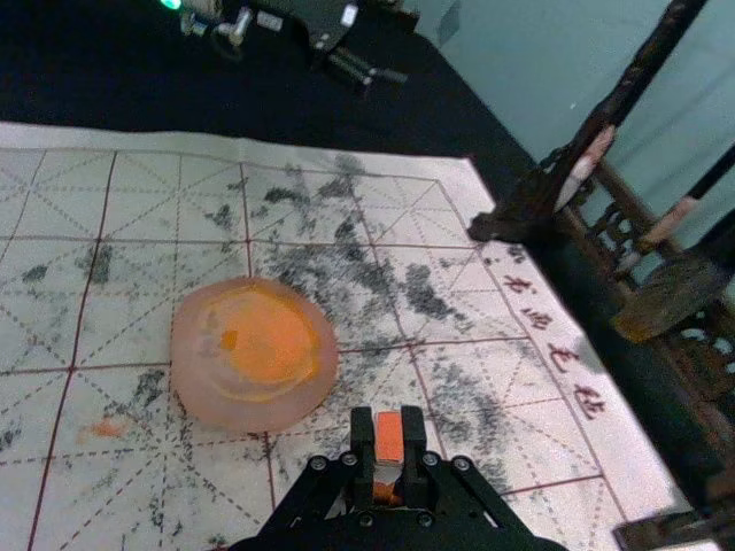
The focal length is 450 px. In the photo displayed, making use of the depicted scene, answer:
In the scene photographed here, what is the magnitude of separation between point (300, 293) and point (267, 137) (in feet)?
0.66

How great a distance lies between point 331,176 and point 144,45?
0.945 feet

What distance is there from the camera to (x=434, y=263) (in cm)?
37.5

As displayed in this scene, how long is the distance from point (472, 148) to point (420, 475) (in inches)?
18.09

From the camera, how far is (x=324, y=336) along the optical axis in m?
0.28

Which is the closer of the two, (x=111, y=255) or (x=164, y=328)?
(x=164, y=328)

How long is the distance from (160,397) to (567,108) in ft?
1.66

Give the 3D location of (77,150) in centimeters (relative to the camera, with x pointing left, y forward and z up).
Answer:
(23.0, 35.9, 10.0)

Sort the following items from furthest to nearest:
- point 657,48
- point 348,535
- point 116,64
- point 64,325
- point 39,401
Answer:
1. point 116,64
2. point 657,48
3. point 64,325
4. point 39,401
5. point 348,535

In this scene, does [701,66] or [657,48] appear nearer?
[657,48]

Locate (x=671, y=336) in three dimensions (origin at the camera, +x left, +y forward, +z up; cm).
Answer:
(-18.8, 27.4, -3.7)

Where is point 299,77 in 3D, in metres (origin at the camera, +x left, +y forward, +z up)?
(0.080, 0.548, 0.242)

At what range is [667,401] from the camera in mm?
325

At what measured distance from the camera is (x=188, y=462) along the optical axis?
0.22 metres

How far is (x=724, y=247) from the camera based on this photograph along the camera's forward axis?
0.23 meters

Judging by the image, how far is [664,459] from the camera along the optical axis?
29.1 cm

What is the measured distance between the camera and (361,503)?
0.14 meters

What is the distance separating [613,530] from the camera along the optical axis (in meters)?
0.25

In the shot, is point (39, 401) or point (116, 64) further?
point (116, 64)

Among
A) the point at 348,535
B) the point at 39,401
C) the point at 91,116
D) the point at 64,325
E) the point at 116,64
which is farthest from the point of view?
the point at 116,64

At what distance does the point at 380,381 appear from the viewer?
28.3 centimetres

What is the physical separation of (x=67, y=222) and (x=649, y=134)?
496 mm

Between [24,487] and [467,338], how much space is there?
0.26 m
